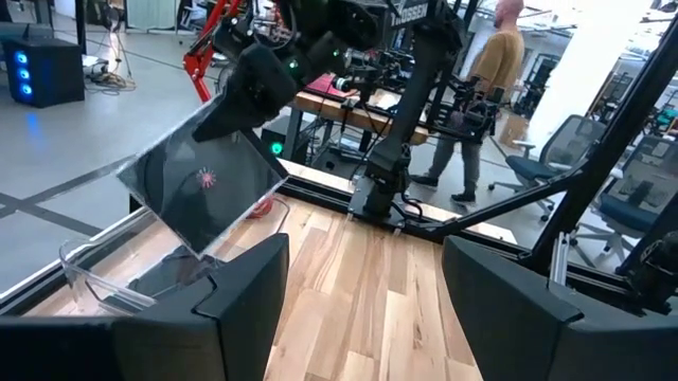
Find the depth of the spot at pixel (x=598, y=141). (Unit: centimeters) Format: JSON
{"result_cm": 62.8}
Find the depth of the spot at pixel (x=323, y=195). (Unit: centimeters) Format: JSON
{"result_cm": 79.5}
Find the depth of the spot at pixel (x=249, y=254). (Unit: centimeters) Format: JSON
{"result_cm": 8.7}
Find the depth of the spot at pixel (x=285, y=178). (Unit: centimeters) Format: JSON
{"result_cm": 41.8}
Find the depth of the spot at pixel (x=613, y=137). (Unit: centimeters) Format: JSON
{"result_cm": 60.1}
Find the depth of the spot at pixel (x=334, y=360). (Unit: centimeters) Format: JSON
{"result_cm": 42.7}
